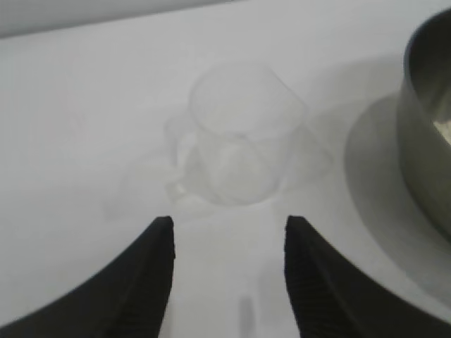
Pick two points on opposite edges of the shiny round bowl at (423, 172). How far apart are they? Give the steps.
Actual size ≈ 11.9 cm
Edge pixels: (424, 24), (424, 209)
Size in pixels = 209 − 24 = 185 px
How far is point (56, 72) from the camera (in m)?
0.334
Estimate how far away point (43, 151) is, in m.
0.276
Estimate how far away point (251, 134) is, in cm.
29.1
